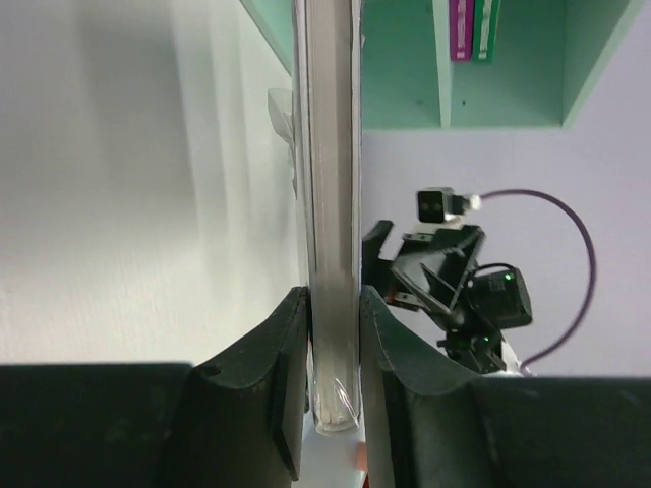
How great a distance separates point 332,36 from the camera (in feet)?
0.30

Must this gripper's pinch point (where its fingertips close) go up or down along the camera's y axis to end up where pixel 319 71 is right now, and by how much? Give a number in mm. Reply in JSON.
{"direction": "up", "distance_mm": 61}

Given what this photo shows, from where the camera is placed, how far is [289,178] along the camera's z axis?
513mm

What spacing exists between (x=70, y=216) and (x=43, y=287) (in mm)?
42

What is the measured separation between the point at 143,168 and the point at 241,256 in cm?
15.7

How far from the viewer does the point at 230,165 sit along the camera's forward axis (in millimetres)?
381

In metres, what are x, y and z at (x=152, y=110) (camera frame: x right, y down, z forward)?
(-0.127, -0.096, 0.281)

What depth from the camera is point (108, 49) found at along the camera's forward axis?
0.797 feet

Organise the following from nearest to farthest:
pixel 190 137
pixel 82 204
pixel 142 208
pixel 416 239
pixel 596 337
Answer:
pixel 82 204 → pixel 142 208 → pixel 190 137 → pixel 416 239 → pixel 596 337

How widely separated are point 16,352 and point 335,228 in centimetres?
19.9

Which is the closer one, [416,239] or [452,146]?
[416,239]

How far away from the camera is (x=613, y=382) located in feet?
0.10

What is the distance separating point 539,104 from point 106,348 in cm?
59.2

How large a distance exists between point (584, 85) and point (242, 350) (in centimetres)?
51.1

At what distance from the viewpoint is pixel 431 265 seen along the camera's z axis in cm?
38.7

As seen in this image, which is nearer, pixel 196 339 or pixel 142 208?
pixel 142 208

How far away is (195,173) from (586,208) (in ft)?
2.51

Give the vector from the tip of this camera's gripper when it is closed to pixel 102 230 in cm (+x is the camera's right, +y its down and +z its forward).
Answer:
(-14.5, -2.8, 9.9)

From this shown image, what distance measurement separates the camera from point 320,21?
0.09 metres

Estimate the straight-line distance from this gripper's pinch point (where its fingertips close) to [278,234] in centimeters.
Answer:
35.4

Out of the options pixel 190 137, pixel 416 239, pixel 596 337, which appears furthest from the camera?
pixel 596 337

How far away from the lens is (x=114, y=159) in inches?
9.99

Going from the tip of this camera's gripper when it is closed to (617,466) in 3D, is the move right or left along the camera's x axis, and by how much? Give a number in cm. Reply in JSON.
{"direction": "right", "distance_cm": 2.0}

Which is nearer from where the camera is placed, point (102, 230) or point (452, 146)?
point (102, 230)

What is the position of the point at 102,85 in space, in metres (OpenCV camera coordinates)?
(-0.140, -0.097, 0.241)

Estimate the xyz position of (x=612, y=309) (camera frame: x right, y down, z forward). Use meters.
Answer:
(0.584, 0.134, 0.814)

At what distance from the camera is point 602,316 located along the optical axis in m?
0.82
